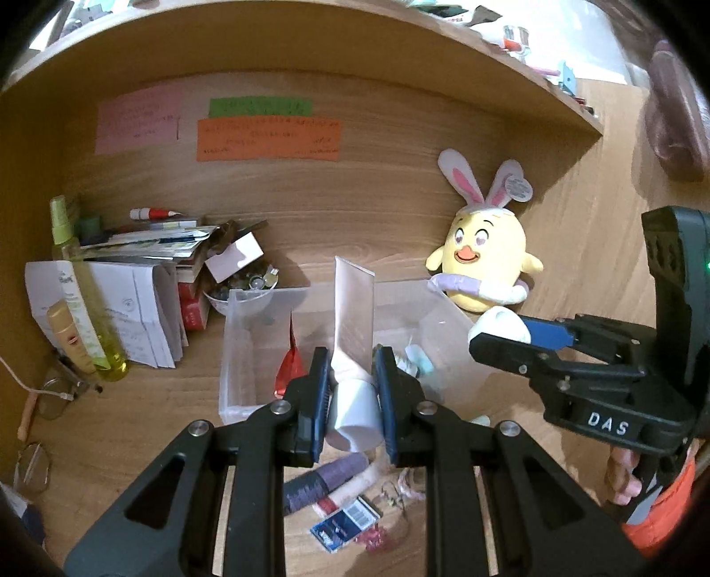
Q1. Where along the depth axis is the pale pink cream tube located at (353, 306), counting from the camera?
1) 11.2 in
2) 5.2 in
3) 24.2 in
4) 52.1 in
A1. 2

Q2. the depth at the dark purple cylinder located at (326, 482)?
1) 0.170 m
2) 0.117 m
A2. 1

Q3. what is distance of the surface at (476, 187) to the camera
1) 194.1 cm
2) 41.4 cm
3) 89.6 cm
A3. 2

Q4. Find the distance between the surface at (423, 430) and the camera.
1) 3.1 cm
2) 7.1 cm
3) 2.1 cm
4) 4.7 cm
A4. 2

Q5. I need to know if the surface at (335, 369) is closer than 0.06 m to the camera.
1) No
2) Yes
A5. 1

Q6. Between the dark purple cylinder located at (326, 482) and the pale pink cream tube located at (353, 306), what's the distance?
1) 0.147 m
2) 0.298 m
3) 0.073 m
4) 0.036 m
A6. 1

